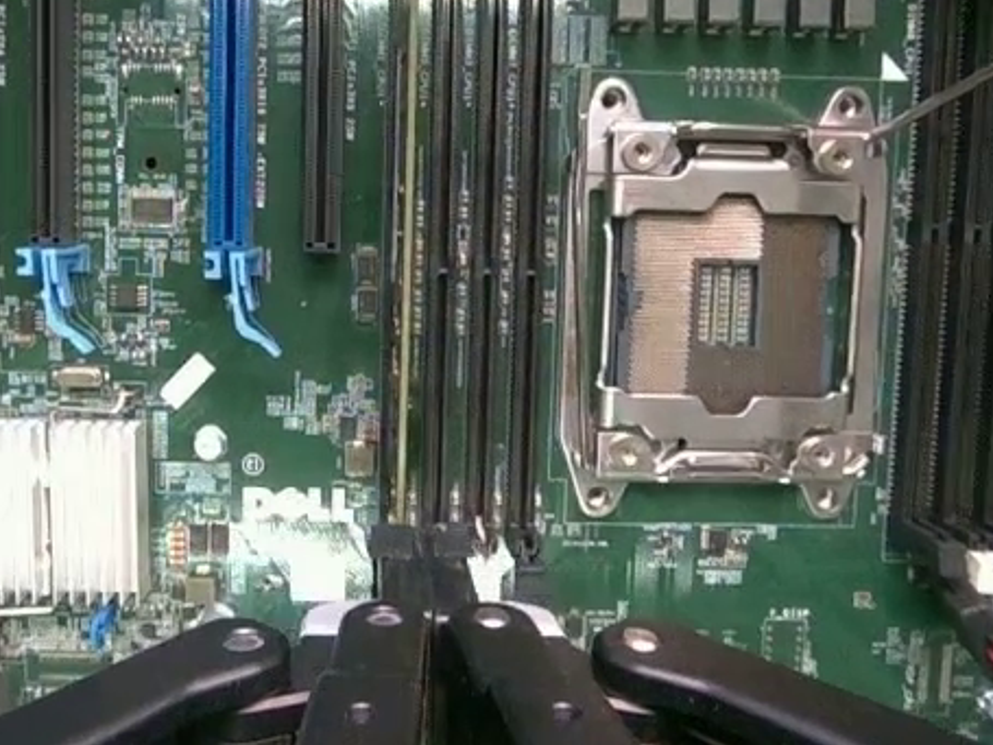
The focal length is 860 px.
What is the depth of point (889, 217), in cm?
20.4
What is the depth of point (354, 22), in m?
0.20
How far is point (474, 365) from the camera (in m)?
0.20
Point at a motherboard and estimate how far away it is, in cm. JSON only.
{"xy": [411, 162], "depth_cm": 19.8}
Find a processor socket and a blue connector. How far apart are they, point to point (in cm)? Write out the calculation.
Processor socket: pixel (721, 300), depth ≈ 20.3 cm
Blue connector: pixel (232, 254), depth ≈ 18.7 cm
Offset in the image plane ≈ 11.3 cm
Depth offset = 20.3 - 18.7 = 1.6 cm
Distance = √(offset in the image plane² + depth offset²) = √(11.3² + 1.6²) = 11.4 cm
